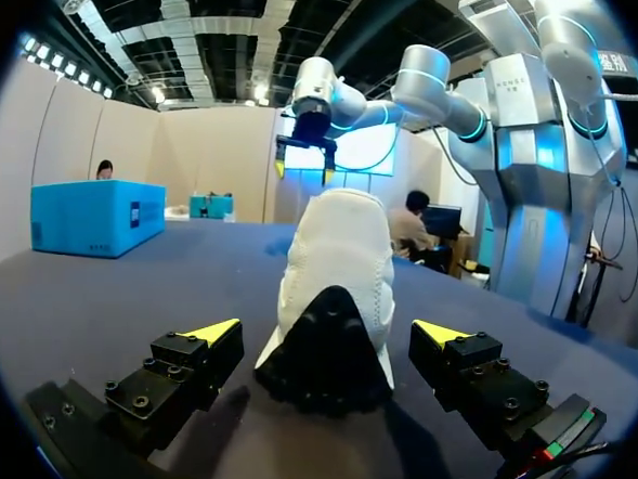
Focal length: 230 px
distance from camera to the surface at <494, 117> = 406 millimeters
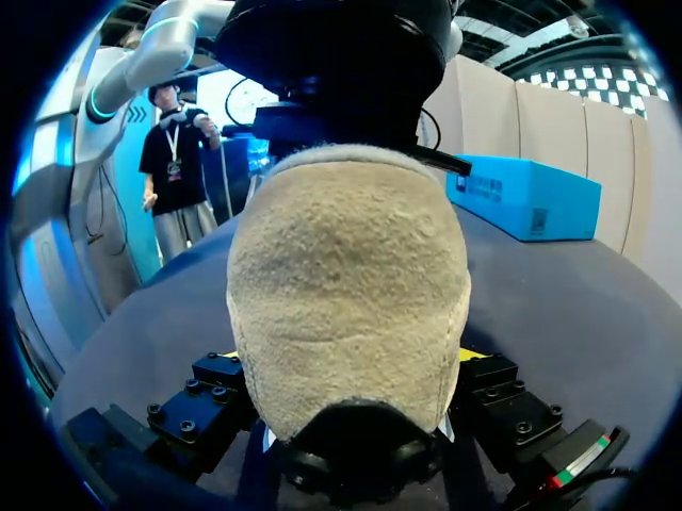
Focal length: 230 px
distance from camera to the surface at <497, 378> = 63 millimeters
